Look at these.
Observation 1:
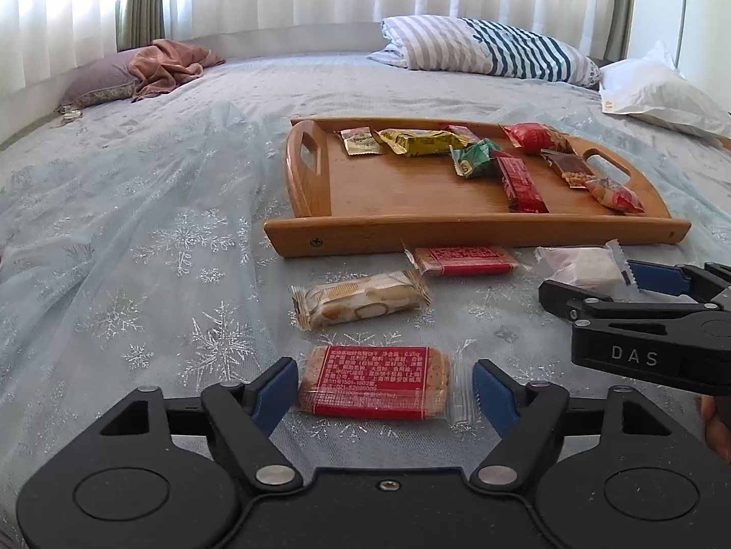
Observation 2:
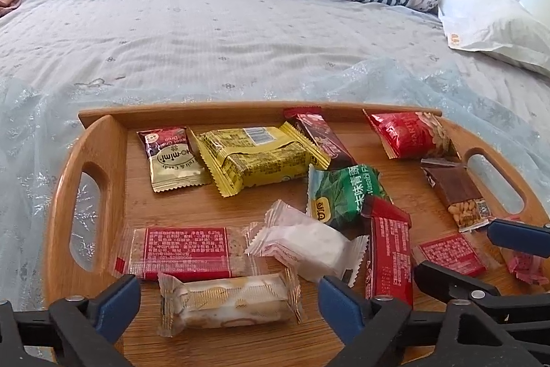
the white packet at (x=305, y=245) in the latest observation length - 54 mm
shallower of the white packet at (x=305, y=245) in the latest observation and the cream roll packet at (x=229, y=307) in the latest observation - The cream roll packet
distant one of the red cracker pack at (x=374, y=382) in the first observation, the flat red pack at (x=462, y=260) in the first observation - The flat red pack
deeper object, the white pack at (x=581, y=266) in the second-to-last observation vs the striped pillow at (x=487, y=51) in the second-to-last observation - The striped pillow
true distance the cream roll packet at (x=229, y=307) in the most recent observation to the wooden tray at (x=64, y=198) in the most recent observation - 106 mm
